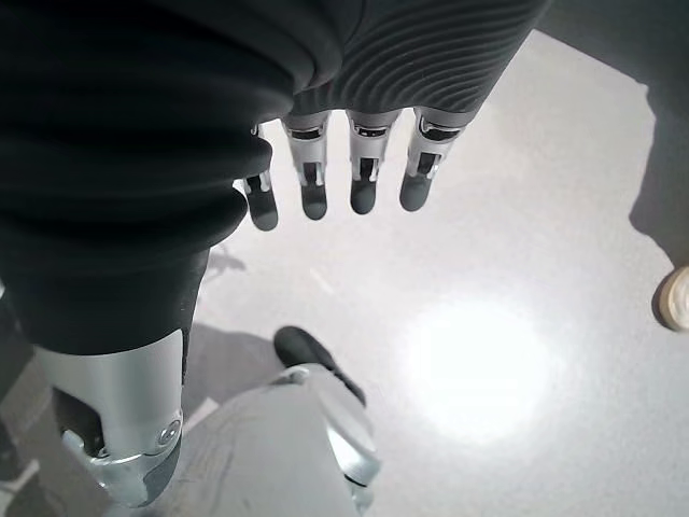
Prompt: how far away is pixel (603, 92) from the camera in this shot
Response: 24 inches.

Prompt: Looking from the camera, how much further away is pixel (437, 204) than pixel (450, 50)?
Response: 21 inches.

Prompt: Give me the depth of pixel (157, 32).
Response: 2 inches.

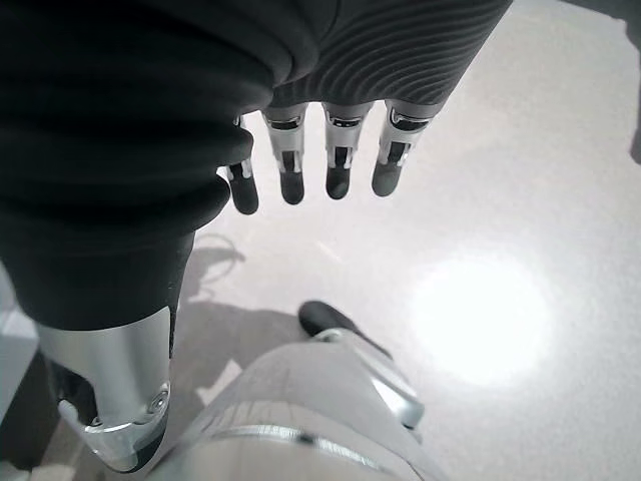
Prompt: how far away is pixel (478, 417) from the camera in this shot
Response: 21 inches.

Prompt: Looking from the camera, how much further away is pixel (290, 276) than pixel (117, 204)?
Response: 22 inches.

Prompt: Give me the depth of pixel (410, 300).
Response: 23 inches.

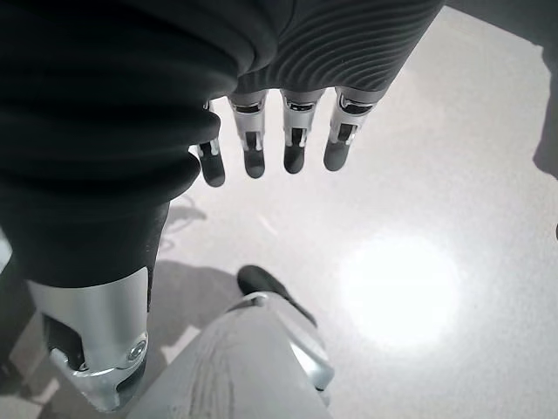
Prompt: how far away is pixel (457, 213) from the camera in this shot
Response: 22 inches.

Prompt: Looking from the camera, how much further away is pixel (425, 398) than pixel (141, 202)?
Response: 18 inches.

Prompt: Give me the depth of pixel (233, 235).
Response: 24 inches.

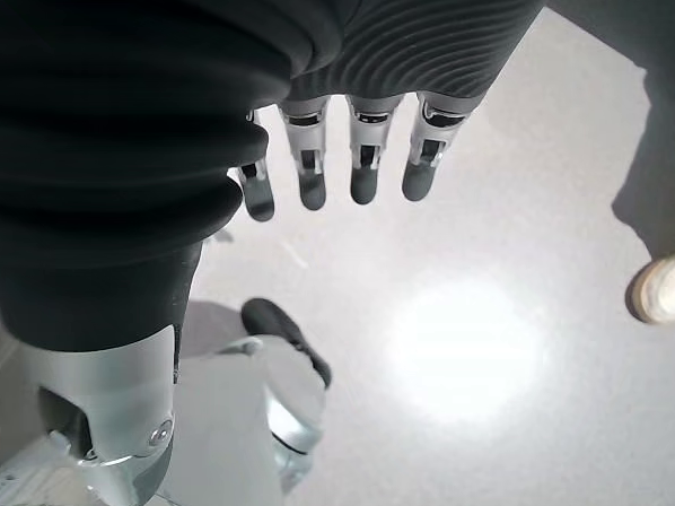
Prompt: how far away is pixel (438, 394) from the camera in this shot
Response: 23 inches.

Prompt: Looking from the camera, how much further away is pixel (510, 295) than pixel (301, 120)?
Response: 18 inches.

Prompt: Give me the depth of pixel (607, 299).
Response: 23 inches.

